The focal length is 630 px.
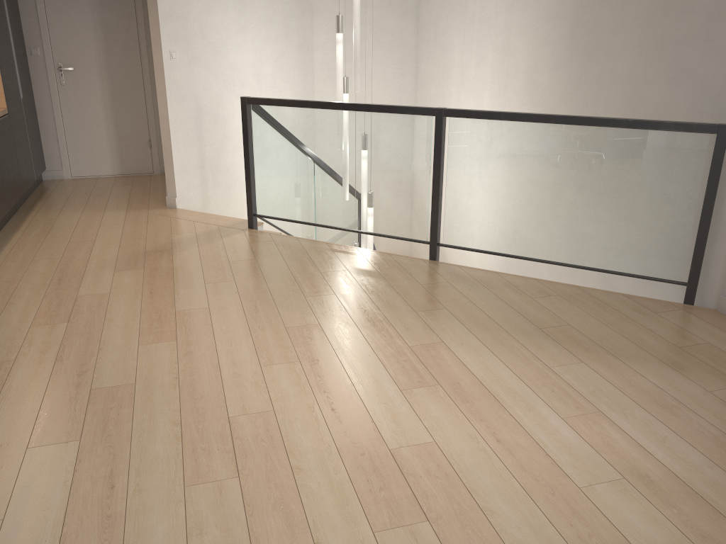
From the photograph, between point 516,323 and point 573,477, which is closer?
point 573,477

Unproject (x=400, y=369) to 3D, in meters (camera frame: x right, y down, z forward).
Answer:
(0.17, 0.44, 2.84)

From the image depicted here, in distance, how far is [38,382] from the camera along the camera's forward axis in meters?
2.72

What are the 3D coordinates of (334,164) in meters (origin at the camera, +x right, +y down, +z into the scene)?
(-0.20, -0.76, 4.42)

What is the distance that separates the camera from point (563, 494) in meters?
2.07

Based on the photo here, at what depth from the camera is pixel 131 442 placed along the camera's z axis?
7.61 ft

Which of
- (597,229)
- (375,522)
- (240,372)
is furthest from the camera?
(597,229)

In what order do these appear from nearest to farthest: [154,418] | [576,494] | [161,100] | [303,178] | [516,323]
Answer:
[576,494]
[154,418]
[516,323]
[303,178]
[161,100]

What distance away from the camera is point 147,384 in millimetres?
2708

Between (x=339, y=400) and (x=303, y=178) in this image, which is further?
(x=303, y=178)

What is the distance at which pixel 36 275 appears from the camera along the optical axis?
394 cm

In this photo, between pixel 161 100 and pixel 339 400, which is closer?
pixel 339 400

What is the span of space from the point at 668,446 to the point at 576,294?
58.3 inches

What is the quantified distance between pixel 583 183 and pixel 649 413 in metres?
1.57

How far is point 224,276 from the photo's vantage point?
3940 mm

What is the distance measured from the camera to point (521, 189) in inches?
151

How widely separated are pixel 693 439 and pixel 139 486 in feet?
6.57

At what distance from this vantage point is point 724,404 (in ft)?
8.47

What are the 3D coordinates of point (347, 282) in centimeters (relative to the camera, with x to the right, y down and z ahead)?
(-10, 7, 385)

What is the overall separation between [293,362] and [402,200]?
1.73 meters

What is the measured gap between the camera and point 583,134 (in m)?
3.57

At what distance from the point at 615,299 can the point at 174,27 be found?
3.98 m

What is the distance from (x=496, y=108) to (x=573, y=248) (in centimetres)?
227
